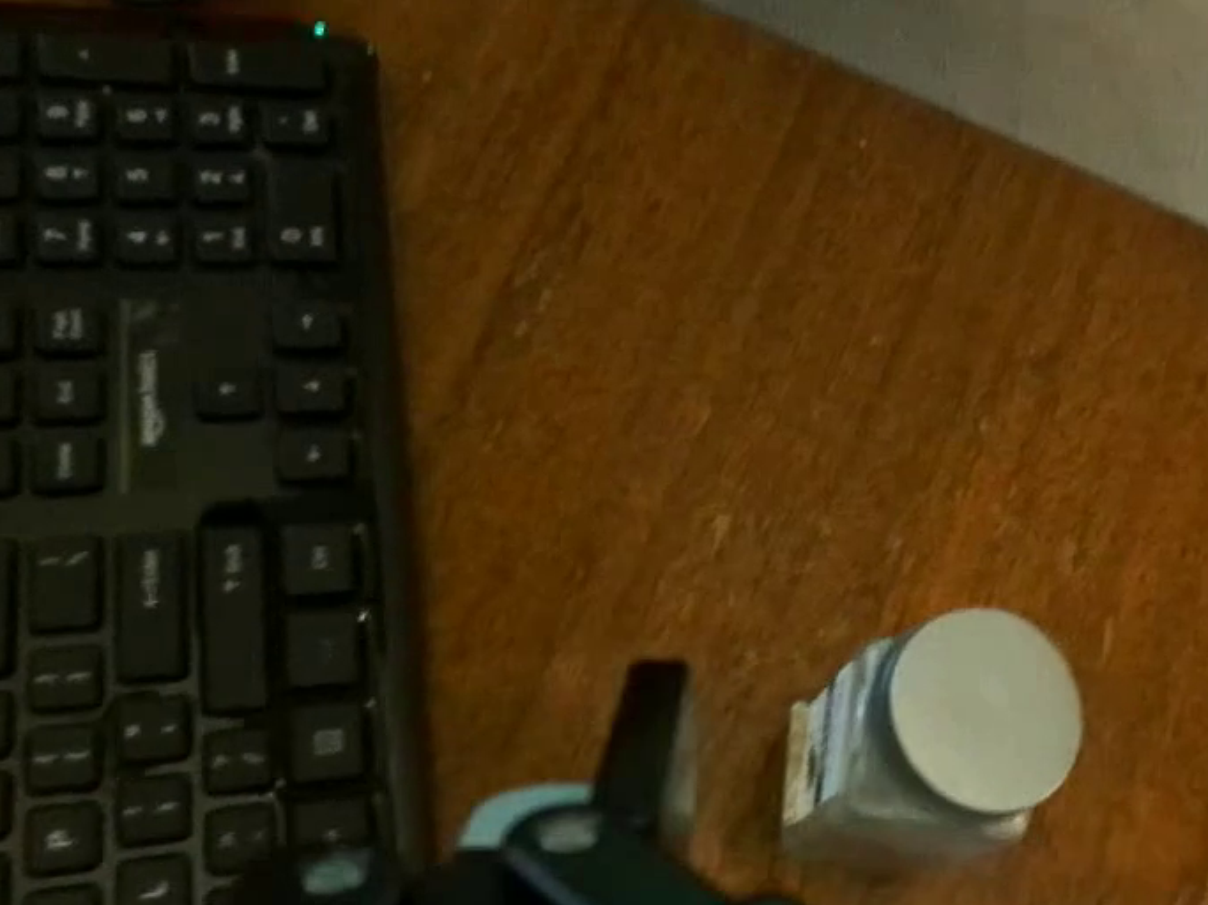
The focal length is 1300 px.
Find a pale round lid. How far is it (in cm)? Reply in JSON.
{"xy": [982, 695], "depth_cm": 26.3}
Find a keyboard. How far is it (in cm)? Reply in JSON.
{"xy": [110, 695], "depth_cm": 31.0}
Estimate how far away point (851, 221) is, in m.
0.419
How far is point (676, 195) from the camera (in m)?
0.409
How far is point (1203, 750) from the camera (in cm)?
38.6
